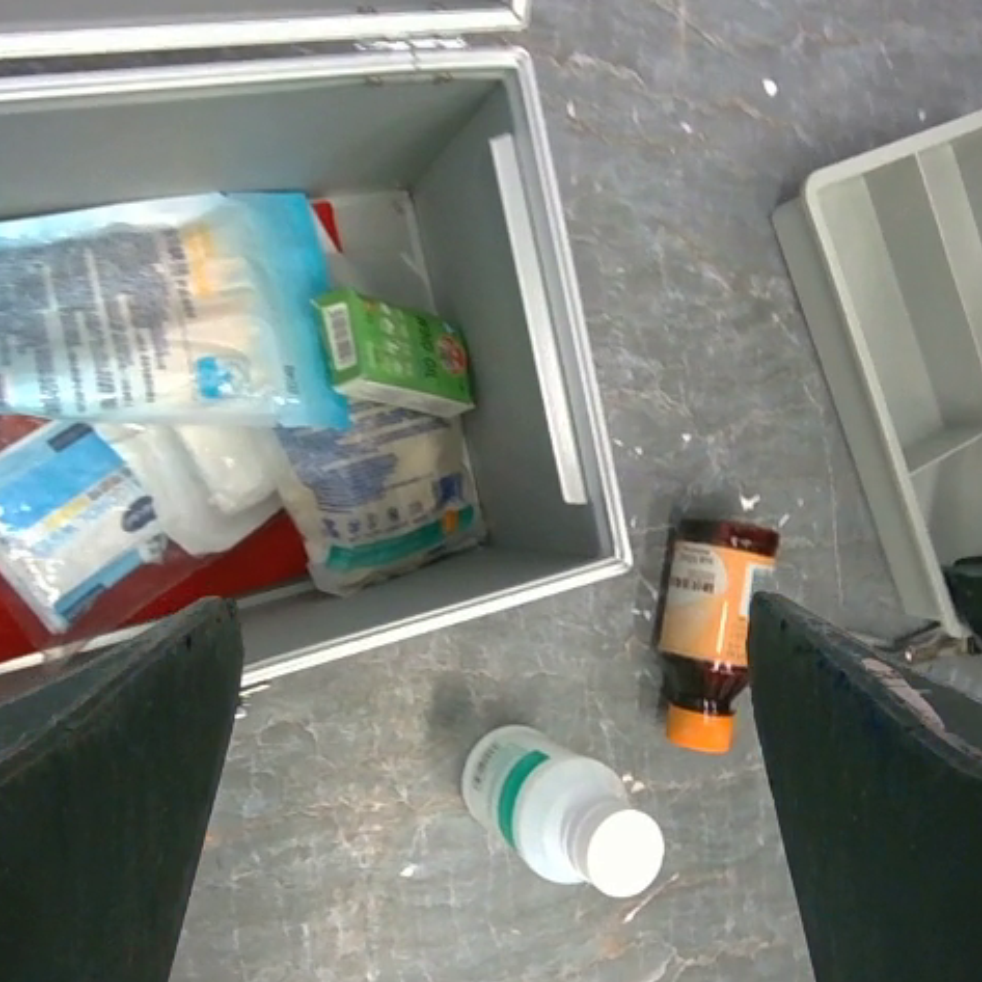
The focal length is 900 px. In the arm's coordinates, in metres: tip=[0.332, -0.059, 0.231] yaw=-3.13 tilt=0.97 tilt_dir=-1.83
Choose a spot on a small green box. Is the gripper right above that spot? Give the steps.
Small green box: pixel (399, 358)
Going straight down, the gripper lands at: (312, 573)
Gap right in the picture ≈ 0.028 m
Gap up in the picture ≈ 0.075 m
Picture right, in the arm's axes = (cos(yaw), sin(yaw)) = (cos(-3.13), sin(-3.13)) = (-1.000, -0.012)
Picture up, in the arm's axes = (-sin(yaw), cos(yaw)) = (0.012, -1.000)
Move = gap right × picture right + gap up × picture up = 0.028 × (-1.000, -0.012) + 0.075 × (0.012, -1.000) = (-0.027, -0.075) m
New position = tip + move = (0.332, -0.059) + (-0.027, -0.075) = (0.305, -0.134) m
Length of the move = √((-0.027)² + (-0.075)²) = 0.080 m
Lined up (within 0.02 m)? 0.080 ≥ 0.02, so no
